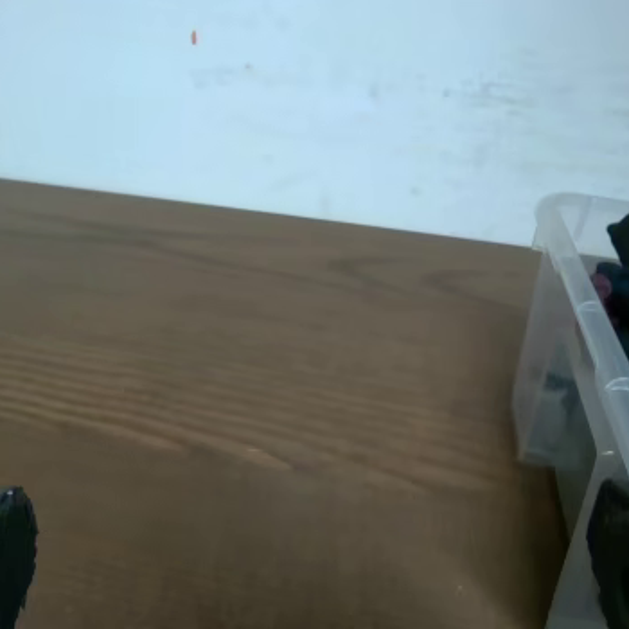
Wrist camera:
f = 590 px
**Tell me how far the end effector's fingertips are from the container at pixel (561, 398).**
Approximately 10.3 inches

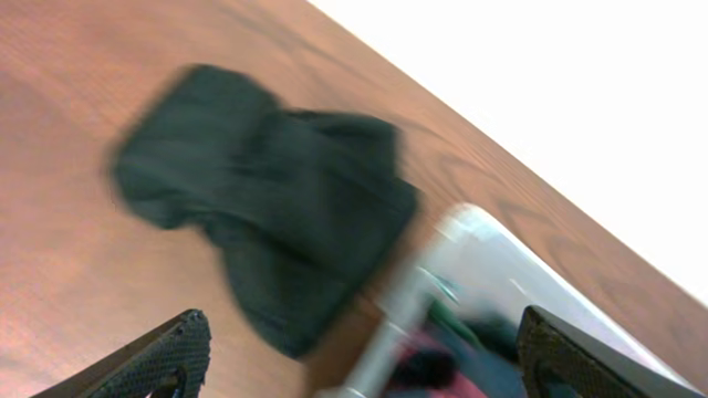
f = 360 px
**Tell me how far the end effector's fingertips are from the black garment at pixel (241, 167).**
Approximately 10.9 inches

